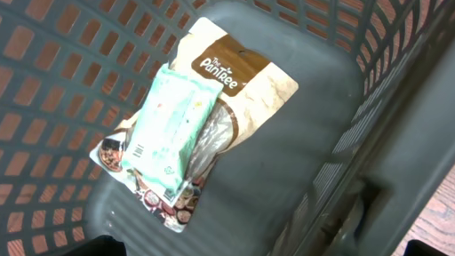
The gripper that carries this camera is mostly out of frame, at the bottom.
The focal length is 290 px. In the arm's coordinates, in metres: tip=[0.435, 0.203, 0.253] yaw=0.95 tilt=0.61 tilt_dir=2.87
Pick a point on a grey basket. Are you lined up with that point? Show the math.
Grey basket: at (295, 181)
Going straight down, the gripper lands at: (306, 205)
Error right in the picture ≈ -0.012 m
Error up in the picture ≈ 0.026 m
Picture right, in the arm's axes = (cos(yaw), sin(yaw)) = (cos(0.95), sin(0.95)) = (0.582, 0.813)
Picture up, in the arm's axes = (-sin(yaw), cos(yaw)) = (-0.813, 0.582)
Move = error right · picture right + error up · picture up = -0.012 · (0.582, 0.813) + 0.026 · (-0.813, 0.582) = (-0.028, 0.005) m
Goal = tip + move = (0.435, 0.203) + (-0.028, 0.005) = (0.407, 0.208) m
Distance to move = √((-0.028)² + 0.005²) = 0.028 m
Lined up (within 0.02 m)? 0.028 ≥ 0.02, so no
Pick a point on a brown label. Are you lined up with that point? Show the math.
Brown label: at (227, 64)
Going straight down, the gripper lands at: (306, 205)
Error right in the picture ≈ -0.083 m
Error up in the picture ≈ 0.154 m
Picture right, in the arm's axes = (cos(yaw), sin(yaw)) = (cos(0.95), sin(0.95)) = (0.582, 0.813)
Picture up, in the arm's axes = (-sin(yaw), cos(yaw)) = (-0.813, 0.582)
Move = error right · picture right + error up · picture up = -0.083 · (0.582, 0.813) + 0.154 · (-0.813, 0.582) = (-0.174, 0.022) m
Goal = tip + move = (0.435, 0.203) + (-0.174, 0.022) = (0.261, 0.225) m
Distance to move = √((-0.174)² + 0.022²) = 0.175 m
Lined up (within 0.02 m)? 0.175 ≥ 0.02, so no
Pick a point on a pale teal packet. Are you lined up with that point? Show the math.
Pale teal packet: at (182, 95)
Going straight down, the gripper lands at: (306, 205)
Error right in the picture ≈ -0.122 m
Error up in the picture ≈ 0.113 m
Picture right, in the arm's axes = (cos(yaw), sin(yaw)) = (cos(0.95), sin(0.95)) = (0.582, 0.813)
Picture up, in the arm's axes = (-sin(yaw), cos(yaw)) = (-0.813, 0.582)
Move = error right · picture right + error up · picture up = -0.122 · (0.582, 0.813) + 0.113 · (-0.813, 0.582) = (-0.163, -0.033) m
Goal = tip + move = (0.435, 0.203) + (-0.163, -0.033) = (0.272, 0.170) m
Distance to move = √((-0.163)² + (-0.033)²) = 0.166 m
Lined up (within 0.02 m)? 0.166 ≥ 0.02, so no
